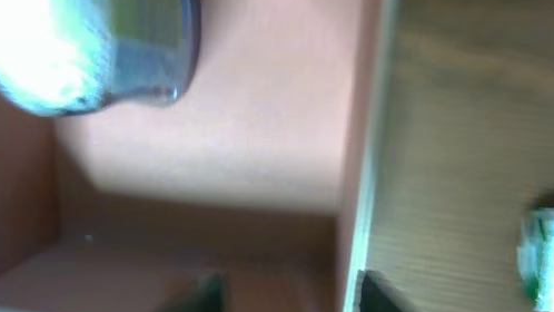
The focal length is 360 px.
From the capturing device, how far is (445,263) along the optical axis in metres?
0.23

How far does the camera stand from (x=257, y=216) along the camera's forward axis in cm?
23.3

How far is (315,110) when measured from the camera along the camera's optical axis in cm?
21.7

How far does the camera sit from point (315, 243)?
231 millimetres

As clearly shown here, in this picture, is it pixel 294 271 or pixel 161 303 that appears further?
pixel 294 271

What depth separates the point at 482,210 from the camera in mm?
219

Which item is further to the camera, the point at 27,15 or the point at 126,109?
the point at 126,109

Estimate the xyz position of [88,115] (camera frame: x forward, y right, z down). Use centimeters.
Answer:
(23.5, -12.1, -2.6)

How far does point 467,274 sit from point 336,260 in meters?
0.09

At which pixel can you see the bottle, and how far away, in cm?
[100, 35], 12.0 cm

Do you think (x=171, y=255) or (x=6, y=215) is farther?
(x=171, y=255)

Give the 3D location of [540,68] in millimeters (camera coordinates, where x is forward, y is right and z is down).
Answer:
(201, 149, -50)

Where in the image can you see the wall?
(362, 135)

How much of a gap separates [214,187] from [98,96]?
116mm

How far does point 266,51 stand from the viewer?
21.5 centimetres

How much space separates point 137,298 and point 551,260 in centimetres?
22.8

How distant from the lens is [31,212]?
218 millimetres

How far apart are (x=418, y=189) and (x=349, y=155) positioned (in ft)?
0.18

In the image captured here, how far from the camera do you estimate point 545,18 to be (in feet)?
0.64
